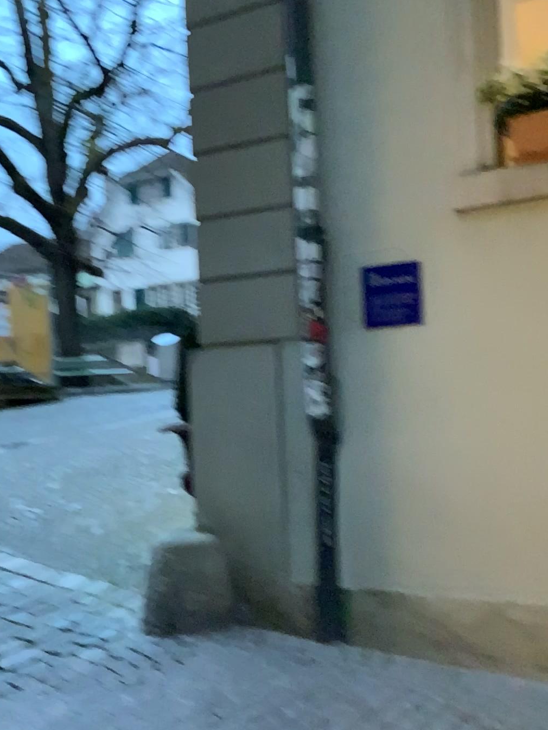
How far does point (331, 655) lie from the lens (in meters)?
3.71

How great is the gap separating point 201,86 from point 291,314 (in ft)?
4.11

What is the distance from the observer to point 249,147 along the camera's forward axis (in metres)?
4.19

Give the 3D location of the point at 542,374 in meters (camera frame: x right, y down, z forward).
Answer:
(1.09, 0.04, 3.55)

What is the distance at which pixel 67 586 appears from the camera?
4621 mm

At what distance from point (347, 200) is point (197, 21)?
1257 millimetres

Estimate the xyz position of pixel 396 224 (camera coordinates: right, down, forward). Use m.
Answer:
(0.54, -0.62, 3.84)

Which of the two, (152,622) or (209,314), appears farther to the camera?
(209,314)

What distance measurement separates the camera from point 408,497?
3824 mm

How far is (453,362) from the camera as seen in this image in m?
3.73

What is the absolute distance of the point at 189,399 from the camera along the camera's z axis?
4.38m

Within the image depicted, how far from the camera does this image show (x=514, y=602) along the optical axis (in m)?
3.60

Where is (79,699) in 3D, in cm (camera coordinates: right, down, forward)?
(-73, 126, 321)

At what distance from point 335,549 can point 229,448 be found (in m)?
0.71

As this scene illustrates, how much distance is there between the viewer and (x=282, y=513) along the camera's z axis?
13.4 ft

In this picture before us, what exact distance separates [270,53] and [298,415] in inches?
67.2

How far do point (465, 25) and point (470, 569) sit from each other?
2.31 meters

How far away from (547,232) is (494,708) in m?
1.86

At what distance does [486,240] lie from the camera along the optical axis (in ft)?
12.0
